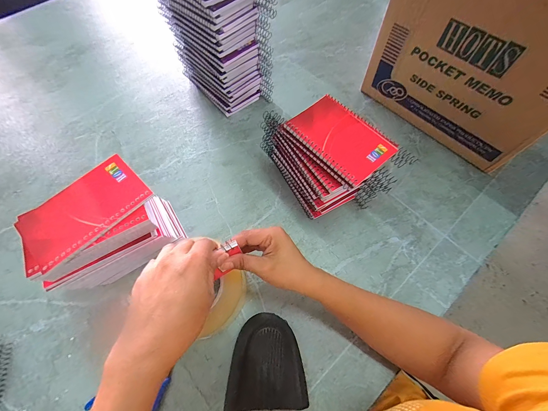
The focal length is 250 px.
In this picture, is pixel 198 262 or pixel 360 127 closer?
pixel 198 262

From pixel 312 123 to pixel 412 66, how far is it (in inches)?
9.34

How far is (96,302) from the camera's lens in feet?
1.257

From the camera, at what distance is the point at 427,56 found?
0.407m

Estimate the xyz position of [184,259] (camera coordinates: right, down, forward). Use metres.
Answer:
(-0.077, 0.047, 0.221)

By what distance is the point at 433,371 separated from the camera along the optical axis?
0.964 feet

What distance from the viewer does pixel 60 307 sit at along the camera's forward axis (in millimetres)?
382

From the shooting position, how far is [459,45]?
364 mm

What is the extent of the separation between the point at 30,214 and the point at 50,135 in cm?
35.5

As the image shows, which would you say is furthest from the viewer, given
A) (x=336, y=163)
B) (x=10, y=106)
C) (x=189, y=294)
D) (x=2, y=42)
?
(x=2, y=42)

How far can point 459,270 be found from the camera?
387mm

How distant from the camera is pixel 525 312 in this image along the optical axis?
1.163 m

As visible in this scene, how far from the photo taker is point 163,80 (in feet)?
1.996

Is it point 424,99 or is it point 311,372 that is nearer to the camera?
point 311,372

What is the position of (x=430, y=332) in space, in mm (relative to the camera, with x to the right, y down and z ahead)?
(184, 149, 297)

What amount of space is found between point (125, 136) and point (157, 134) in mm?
66

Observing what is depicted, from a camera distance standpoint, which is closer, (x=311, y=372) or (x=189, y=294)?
(x=189, y=294)

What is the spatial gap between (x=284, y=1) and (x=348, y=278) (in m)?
0.823

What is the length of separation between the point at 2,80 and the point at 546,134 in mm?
1172

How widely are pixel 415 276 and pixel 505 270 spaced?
1.241m

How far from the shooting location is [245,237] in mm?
297

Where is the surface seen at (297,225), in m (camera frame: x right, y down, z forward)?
(0.040, 0.034, 0.425)

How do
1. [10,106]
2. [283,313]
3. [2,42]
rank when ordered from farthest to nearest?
1. [2,42]
2. [10,106]
3. [283,313]
